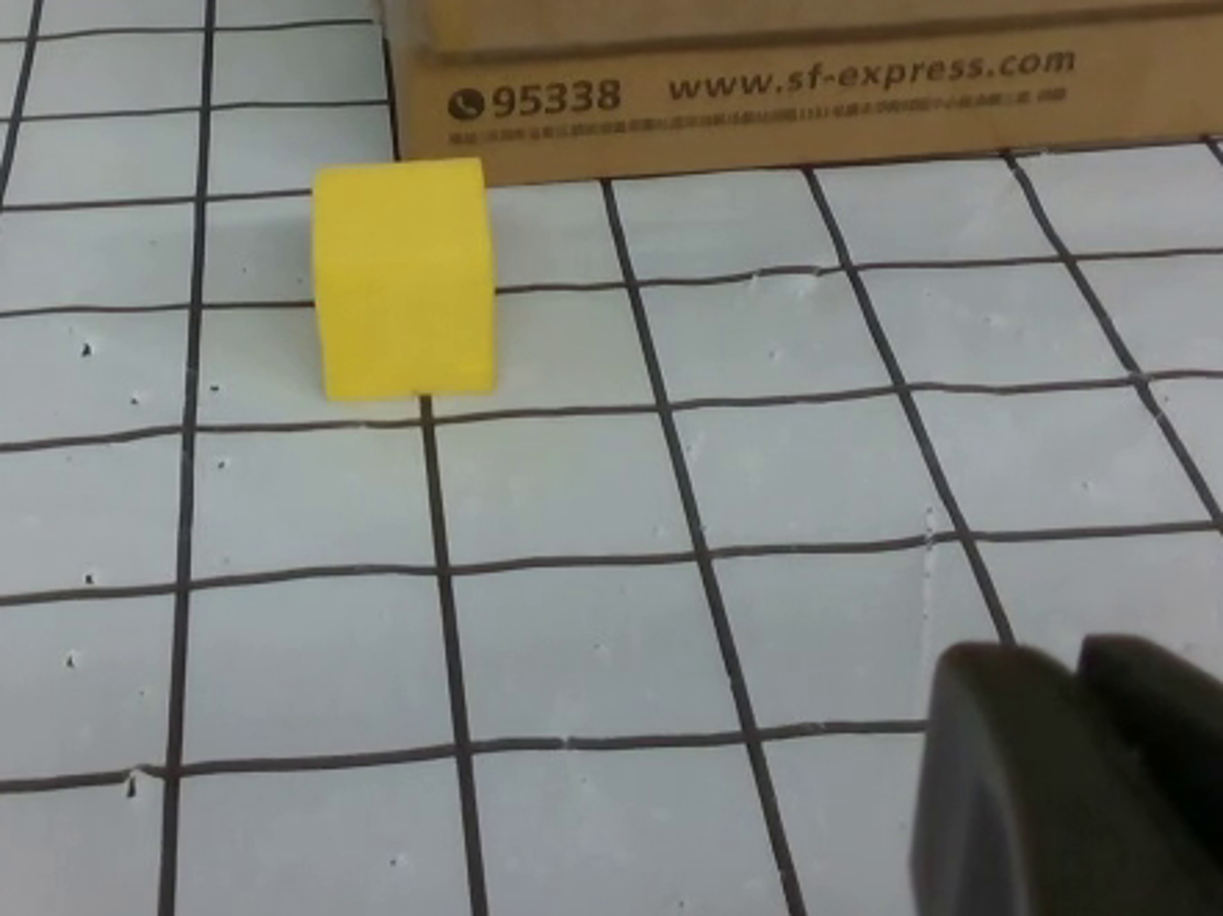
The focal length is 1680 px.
Measured across, the yellow cube at pixel (405, 278) comes to 0.036 m.
The range from the camera to the yellow cube at pixel (405, 278) is 0.330 m.
